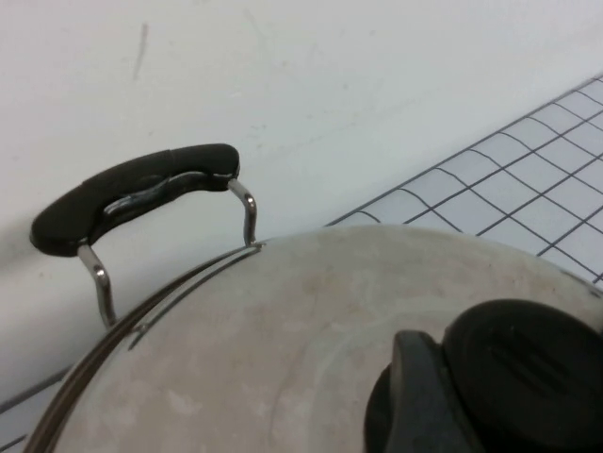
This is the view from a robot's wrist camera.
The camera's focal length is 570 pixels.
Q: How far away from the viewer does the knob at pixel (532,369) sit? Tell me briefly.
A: The knob at pixel (532,369) appears at a camera distance of 10.3 cm.
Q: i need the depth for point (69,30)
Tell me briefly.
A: The depth of point (69,30) is 23.6 cm.
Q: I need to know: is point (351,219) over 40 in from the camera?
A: no
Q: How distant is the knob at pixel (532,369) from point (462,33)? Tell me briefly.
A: The knob at pixel (532,369) lies at a distance from point (462,33) of about 38.4 cm.
